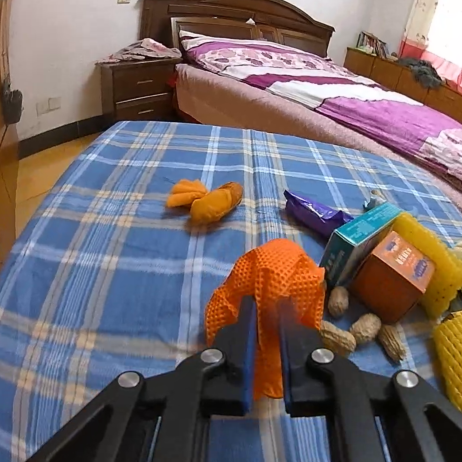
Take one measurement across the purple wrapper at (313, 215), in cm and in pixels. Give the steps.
Actual size: about 2.6 cm
Endpoints: (308, 229), (319, 203)
Apparent size = sqrt((319 - 308)^2 + (229 - 203)^2) = 28 px
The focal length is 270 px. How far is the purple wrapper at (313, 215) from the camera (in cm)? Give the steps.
Depth = focal length * actual size / apparent size = 270 * 2.6 / 28 = 25.1 cm
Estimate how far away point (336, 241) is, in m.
0.184
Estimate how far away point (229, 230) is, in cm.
23.4
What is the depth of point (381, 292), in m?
0.184
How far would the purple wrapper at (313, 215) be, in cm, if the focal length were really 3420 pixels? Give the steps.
Depth = focal length * actual size / apparent size = 3420 * 2.6 / 28 = 317.6 cm
